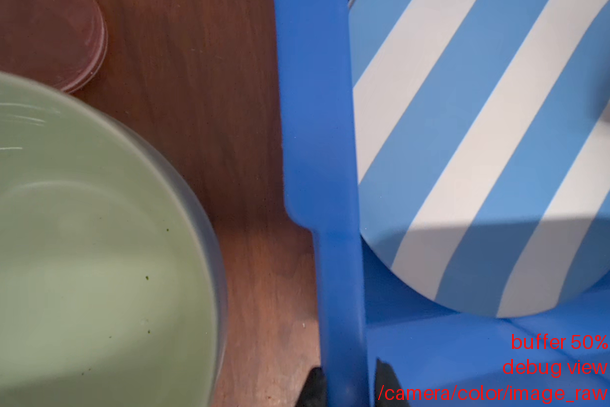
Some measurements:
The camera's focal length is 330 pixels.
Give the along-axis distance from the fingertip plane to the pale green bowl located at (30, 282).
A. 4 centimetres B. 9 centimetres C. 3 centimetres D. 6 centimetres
D

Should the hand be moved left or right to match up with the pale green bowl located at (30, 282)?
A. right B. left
B

